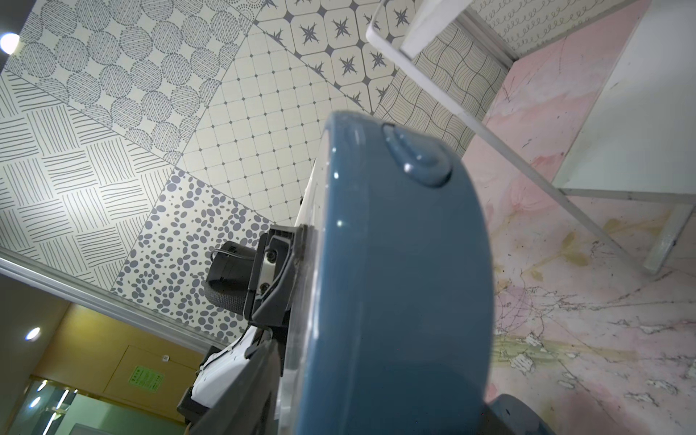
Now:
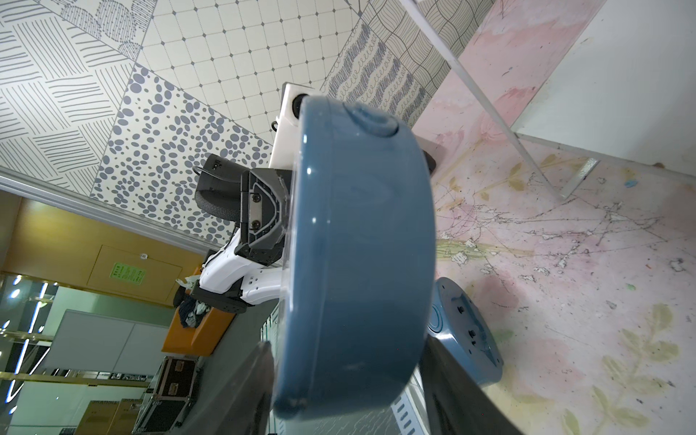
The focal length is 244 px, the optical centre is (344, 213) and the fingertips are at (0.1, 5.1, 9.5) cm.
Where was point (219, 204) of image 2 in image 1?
[228, 293]
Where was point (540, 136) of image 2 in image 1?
[595, 188]
